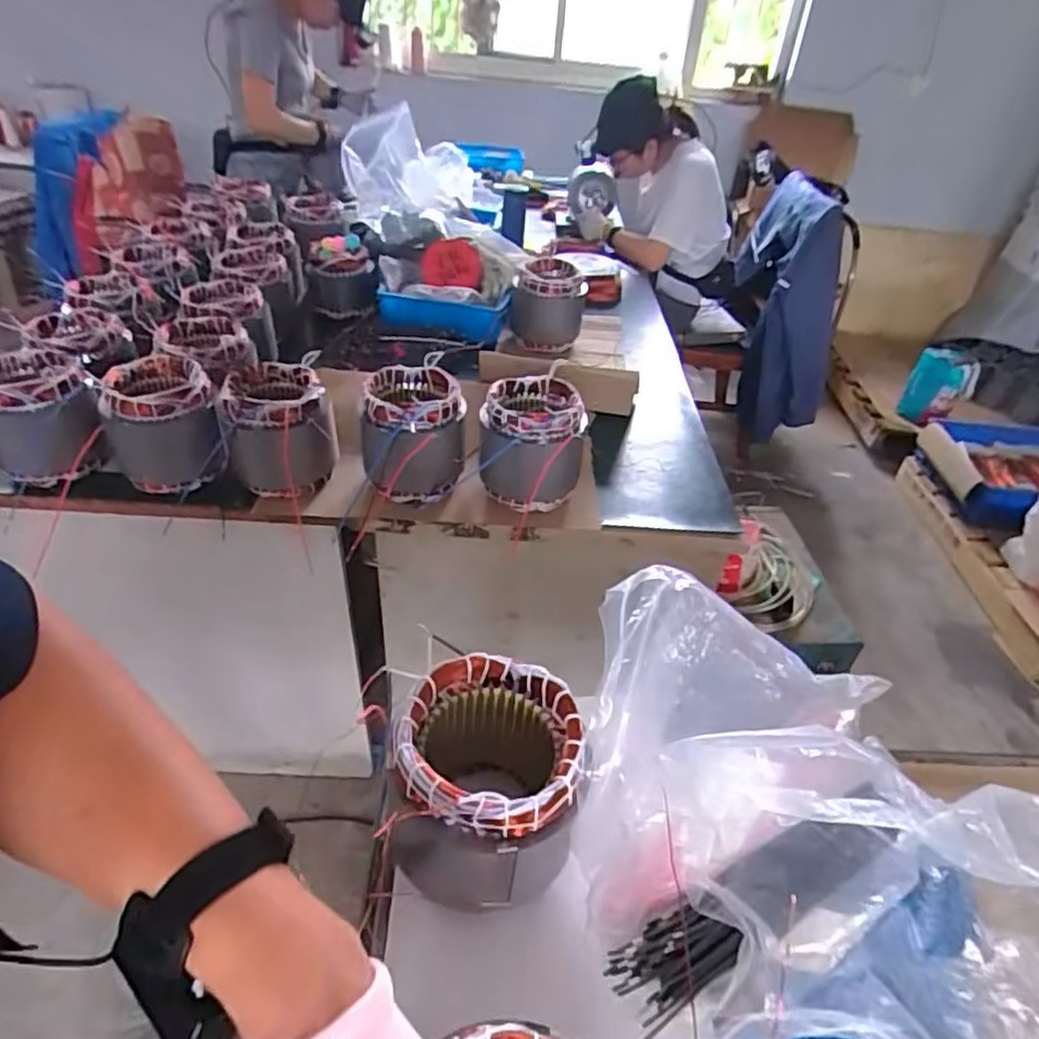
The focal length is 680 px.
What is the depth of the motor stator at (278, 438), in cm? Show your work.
Edges: (278, 362), (278, 497)
Physical size ~ 20.7 cm
Apparent size = 497 - 362 = 135 px
Depth = focal length * physical size / apparent size = 680 * 20.7 / 135 = 104.3 cm
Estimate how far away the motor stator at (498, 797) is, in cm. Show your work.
Edges: (481, 653), (481, 912)
Physical size ~ 21.1 cm
Apparent size = 912 - 653 = 259 px
Depth = focal length * physical size / apparent size = 680 * 21.1 / 259 = 55.4 cm
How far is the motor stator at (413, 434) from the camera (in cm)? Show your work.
Edges: (415, 366), (415, 504)
Physical size ~ 21.0 cm
Apparent size = 504 - 366 = 138 px
Depth = focal length * physical size / apparent size = 680 * 21.0 / 138 = 103.5 cm
